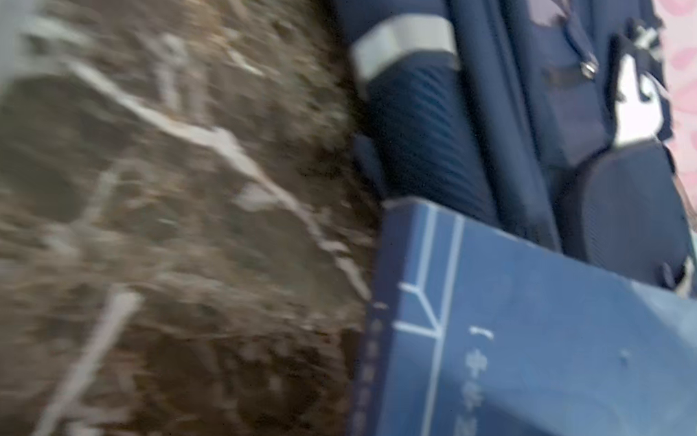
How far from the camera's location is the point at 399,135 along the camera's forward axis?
16.2 cm

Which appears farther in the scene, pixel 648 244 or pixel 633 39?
pixel 633 39

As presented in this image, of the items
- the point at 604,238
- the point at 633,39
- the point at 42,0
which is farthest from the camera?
the point at 633,39

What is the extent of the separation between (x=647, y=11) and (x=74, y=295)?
0.452m

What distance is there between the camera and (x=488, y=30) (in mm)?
179

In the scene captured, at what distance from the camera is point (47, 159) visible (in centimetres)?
12.1

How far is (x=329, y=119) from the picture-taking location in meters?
0.181

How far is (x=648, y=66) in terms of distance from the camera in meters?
0.345

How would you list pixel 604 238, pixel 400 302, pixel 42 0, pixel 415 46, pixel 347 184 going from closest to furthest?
pixel 400 302, pixel 42 0, pixel 415 46, pixel 347 184, pixel 604 238

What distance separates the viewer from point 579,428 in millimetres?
75

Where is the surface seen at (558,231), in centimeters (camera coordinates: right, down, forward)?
(10.0, 0.5, 20.5)

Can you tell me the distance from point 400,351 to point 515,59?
157 mm

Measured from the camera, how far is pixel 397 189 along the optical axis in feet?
0.578

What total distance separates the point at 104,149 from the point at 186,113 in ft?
0.080

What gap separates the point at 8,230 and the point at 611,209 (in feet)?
0.811

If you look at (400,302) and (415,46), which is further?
(415,46)

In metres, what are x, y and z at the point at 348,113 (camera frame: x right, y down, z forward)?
(0.002, -0.037, 0.189)

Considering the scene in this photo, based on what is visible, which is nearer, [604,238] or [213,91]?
[213,91]

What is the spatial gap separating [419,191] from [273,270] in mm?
56

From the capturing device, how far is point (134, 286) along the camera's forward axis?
126 millimetres

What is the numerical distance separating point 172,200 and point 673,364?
12.8 centimetres

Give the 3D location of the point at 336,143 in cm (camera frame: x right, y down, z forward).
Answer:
(-0.3, -2.5, 18.1)

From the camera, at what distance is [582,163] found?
0.227 meters
